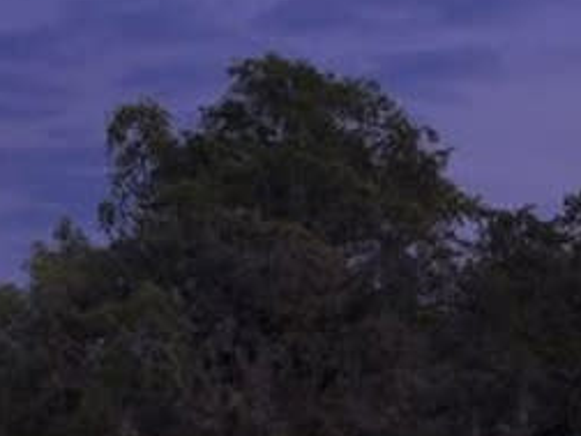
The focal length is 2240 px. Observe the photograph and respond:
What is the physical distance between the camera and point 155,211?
62286mm

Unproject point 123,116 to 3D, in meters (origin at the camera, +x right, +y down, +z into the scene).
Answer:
(-4.83, -2.94, 65.06)

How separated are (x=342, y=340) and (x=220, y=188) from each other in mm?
6635

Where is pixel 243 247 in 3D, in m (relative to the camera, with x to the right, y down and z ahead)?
(-1.21, 0.77, 57.41)

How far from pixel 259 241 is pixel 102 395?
612cm

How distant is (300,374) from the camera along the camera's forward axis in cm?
5801

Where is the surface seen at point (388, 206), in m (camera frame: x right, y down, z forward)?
(2.69, -0.32, 61.45)

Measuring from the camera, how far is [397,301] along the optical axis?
196 feet

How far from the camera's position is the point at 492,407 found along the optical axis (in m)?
62.0

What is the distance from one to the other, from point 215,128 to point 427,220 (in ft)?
24.2

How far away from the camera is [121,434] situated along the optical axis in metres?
55.1

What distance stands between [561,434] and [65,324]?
1693 cm

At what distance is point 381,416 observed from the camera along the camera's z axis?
2226 inches

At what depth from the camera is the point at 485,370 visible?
6050 cm

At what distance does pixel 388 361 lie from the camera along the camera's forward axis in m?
57.3

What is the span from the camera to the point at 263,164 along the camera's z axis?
205 ft

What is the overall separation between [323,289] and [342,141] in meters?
7.40

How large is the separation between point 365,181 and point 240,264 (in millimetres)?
6656
